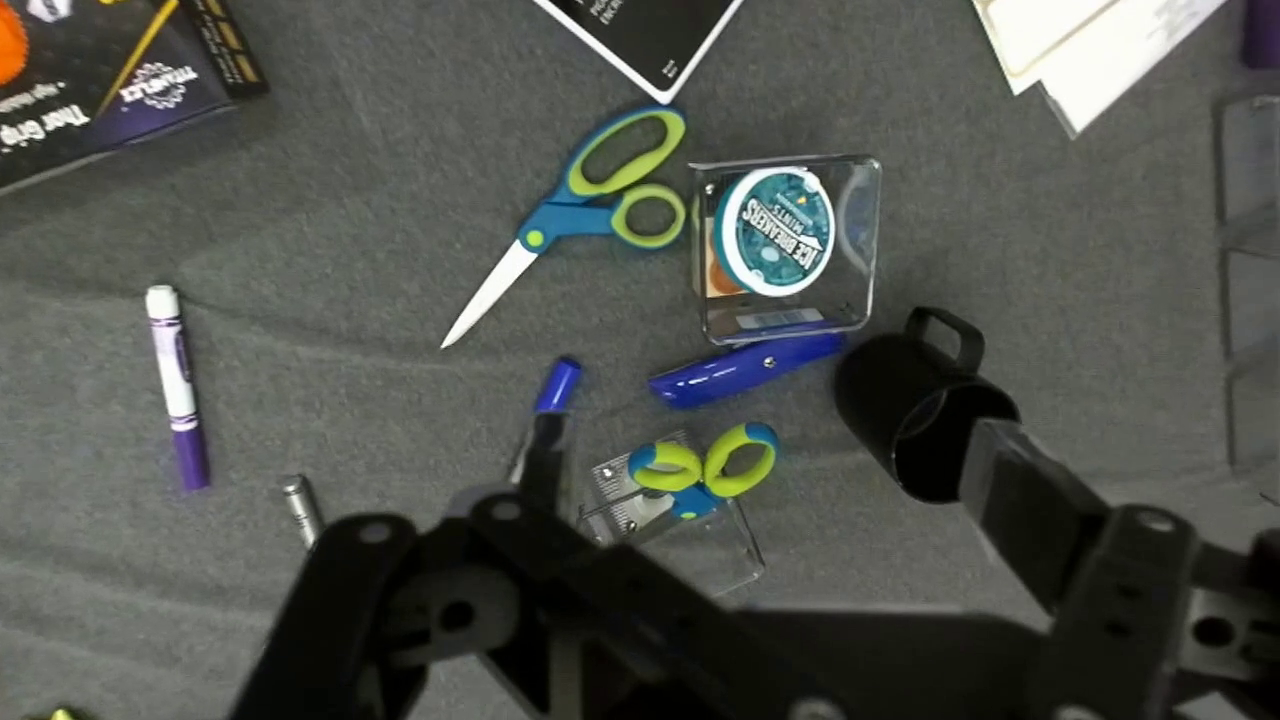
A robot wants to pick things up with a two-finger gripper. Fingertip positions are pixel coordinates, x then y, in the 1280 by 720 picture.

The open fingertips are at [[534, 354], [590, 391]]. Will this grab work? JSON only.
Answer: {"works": true}

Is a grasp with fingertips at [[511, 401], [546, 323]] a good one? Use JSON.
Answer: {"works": false, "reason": "misses"}

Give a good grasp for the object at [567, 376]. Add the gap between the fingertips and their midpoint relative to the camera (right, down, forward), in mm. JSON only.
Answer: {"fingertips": [[536, 365], [585, 387]], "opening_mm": 37, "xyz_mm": [-54, 9, 499]}

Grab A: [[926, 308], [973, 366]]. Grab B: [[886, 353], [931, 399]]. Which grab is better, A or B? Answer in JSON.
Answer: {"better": "B", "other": "finger_hits_object"}

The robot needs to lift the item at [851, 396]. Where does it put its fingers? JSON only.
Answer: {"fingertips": [[933, 332], [1004, 384]]}

